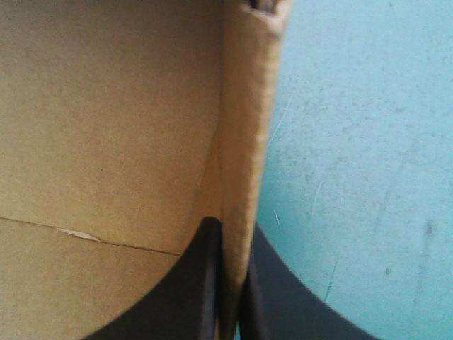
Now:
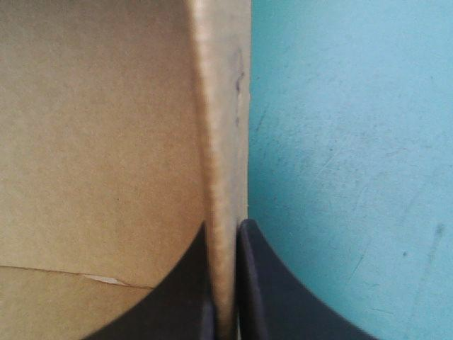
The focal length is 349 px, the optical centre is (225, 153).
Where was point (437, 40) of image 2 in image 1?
out of view
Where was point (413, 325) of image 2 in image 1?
out of view
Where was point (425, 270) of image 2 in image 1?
[416, 289]
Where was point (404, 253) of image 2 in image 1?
[386, 271]
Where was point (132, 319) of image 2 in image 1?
on the gripper
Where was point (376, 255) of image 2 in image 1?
[348, 280]
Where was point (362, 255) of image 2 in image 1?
[328, 283]
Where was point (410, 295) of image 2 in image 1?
[400, 328]
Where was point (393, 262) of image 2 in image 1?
[372, 285]
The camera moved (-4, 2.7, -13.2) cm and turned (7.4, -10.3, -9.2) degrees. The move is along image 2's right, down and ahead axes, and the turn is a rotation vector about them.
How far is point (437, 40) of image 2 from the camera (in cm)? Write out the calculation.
Match in image 1: out of view, so can't triangulate
Estimated depth ≈ 34.9 cm
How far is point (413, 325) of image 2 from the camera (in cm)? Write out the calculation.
Match in image 1: out of view, so can't triangulate
Estimated depth ≈ 30.9 cm
